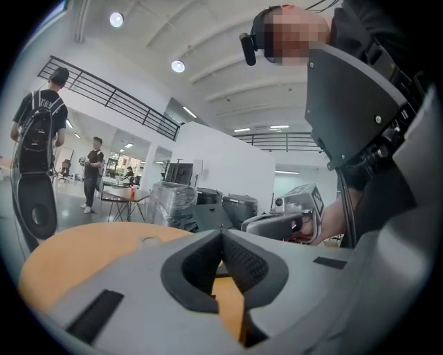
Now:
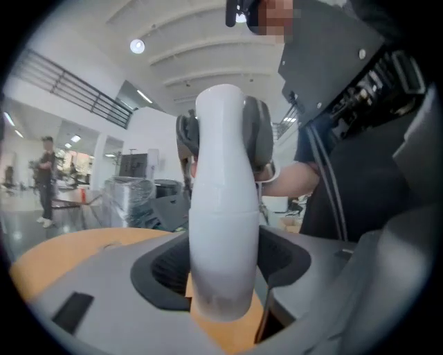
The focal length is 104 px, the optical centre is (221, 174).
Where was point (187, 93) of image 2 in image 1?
[229, 108]
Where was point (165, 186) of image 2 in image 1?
[206, 195]
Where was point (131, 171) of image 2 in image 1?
[178, 178]
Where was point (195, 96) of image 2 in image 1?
[236, 109]
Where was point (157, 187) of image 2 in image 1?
[199, 195]
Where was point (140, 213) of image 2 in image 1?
[181, 216]
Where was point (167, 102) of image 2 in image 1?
[210, 117]
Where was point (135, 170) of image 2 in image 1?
[181, 178]
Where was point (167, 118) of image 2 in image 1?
[211, 132]
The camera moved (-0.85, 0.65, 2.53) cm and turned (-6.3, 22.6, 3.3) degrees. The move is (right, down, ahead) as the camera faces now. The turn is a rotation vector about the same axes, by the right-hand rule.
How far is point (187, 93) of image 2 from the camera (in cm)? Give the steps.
Same point in image 1: (229, 108)
Lens distortion: too large to triangulate
Estimated depth ~ 599.1 cm
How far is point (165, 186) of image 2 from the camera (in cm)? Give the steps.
Same point in image 1: (206, 195)
Lens distortion: small
Corrected for the turn = (206, 195) rotated by (6.3, -22.6, -3.3) degrees = (161, 188)
Shift in x = 161 - 165 = -4 px, too small to triangulate
Estimated depth ~ 195.6 cm
